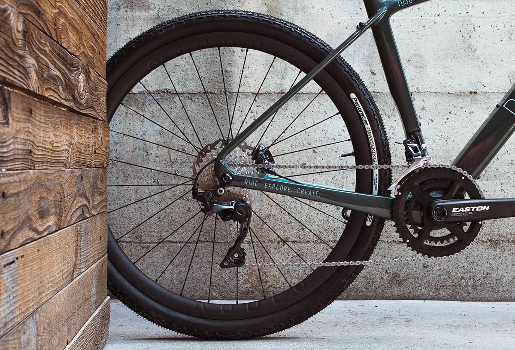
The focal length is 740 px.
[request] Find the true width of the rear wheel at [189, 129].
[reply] 0.70 m
